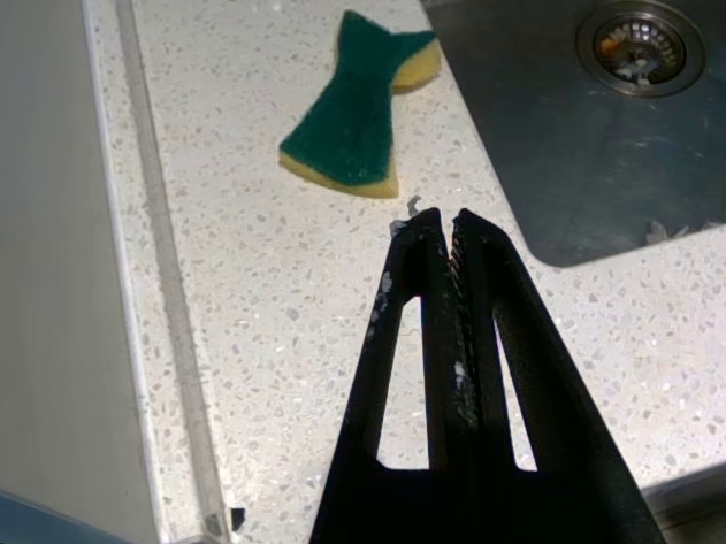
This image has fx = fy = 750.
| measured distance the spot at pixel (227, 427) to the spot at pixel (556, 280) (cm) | 16.0 |
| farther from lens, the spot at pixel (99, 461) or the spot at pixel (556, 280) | spot at pixel (556, 280) |
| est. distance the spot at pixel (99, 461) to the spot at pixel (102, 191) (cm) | 12.5 |
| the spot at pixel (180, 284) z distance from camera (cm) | 33.9 |
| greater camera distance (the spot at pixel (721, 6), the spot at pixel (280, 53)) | spot at pixel (721, 6) |
